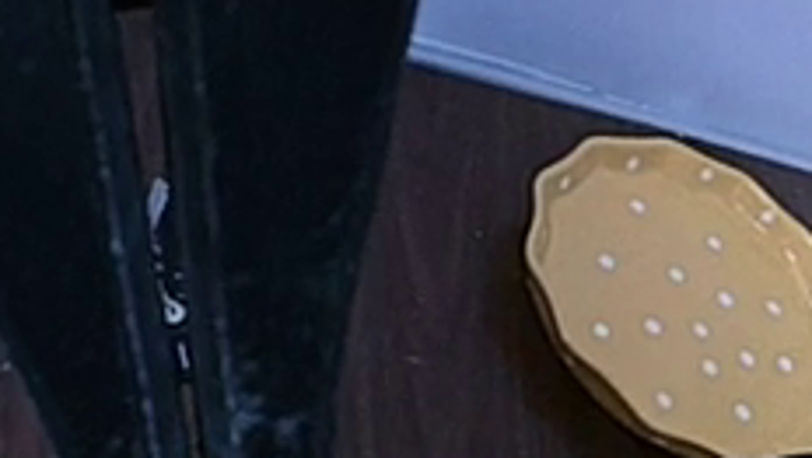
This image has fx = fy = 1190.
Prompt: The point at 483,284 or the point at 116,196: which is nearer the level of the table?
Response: It's the point at 483,284.

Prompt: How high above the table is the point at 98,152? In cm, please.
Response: It's 33.3 centimetres up.

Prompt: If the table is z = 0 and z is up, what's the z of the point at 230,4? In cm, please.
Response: It's 34.3 centimetres up.

